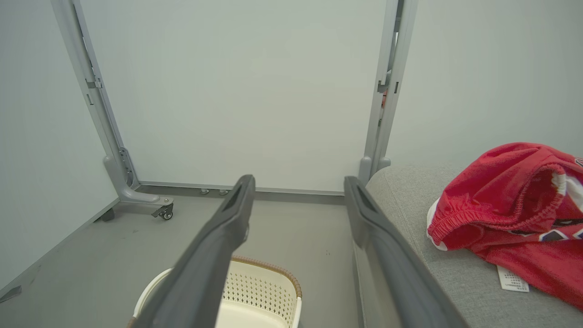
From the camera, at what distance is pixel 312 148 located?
81.5cm

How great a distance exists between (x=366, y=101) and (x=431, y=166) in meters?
0.321

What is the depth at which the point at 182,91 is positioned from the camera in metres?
0.771

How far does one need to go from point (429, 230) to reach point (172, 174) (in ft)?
3.057

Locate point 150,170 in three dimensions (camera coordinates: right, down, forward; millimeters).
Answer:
(-593, 29, 930)

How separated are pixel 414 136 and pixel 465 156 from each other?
19.7 centimetres

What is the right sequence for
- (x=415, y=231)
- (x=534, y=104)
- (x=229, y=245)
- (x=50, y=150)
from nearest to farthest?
(x=229, y=245)
(x=415, y=231)
(x=50, y=150)
(x=534, y=104)

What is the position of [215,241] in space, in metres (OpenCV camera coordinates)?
(-0.025, 0.025, 0.073)

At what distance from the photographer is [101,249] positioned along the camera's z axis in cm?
72.6

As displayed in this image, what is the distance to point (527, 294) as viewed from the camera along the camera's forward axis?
0.222 meters

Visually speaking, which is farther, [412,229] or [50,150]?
[50,150]

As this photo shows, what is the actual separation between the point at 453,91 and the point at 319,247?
64.9 centimetres

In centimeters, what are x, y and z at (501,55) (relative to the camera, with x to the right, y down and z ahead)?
(61.5, -31.8, 62.4)

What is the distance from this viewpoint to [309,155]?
82.9 centimetres

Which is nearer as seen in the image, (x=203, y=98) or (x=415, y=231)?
(x=415, y=231)

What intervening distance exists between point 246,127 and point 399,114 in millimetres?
526

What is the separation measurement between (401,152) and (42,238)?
1128 mm

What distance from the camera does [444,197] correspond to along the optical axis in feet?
0.879

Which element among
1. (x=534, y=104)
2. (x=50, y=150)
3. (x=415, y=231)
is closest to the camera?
(x=415, y=231)

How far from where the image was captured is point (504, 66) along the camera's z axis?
63.4 cm

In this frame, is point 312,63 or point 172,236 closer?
point 312,63

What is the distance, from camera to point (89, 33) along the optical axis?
27.69 inches

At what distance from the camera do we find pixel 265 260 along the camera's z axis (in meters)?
0.688
